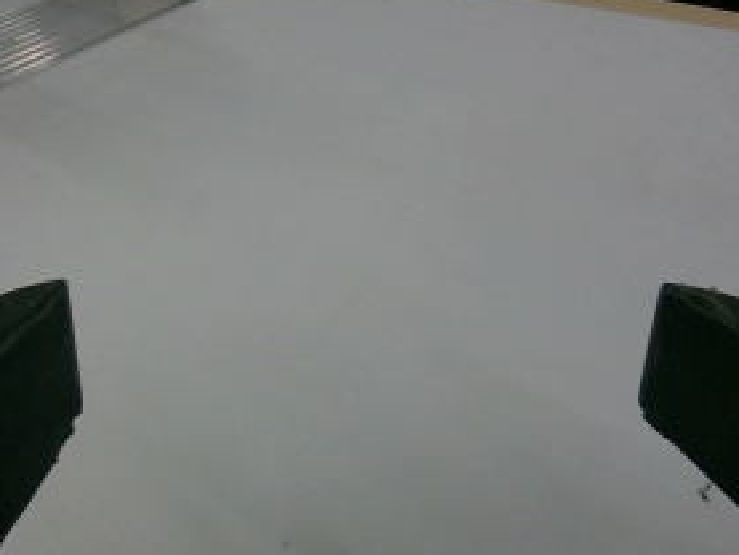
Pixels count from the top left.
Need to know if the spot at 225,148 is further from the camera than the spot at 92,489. Yes.
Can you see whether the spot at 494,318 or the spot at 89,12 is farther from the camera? The spot at 89,12.
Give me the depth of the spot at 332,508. 15.0cm.
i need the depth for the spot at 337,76 31.1cm.
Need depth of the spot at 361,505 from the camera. 15.1cm.
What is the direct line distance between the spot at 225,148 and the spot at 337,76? 8.5cm.
